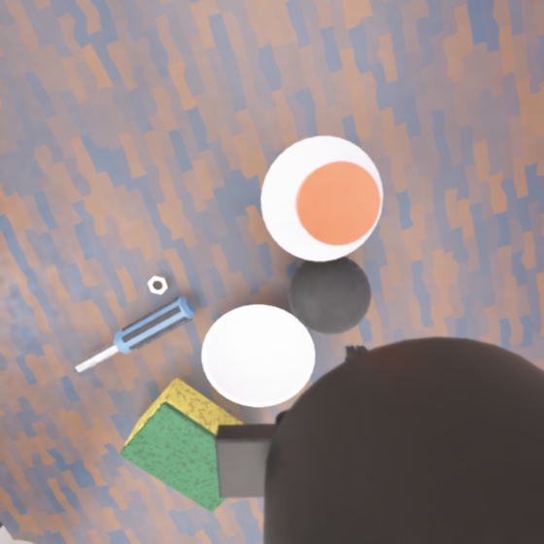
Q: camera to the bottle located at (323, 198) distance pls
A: 11.2 cm
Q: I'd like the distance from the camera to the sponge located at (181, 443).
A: 23.8 cm
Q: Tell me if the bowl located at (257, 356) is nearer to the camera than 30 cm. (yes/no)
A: yes
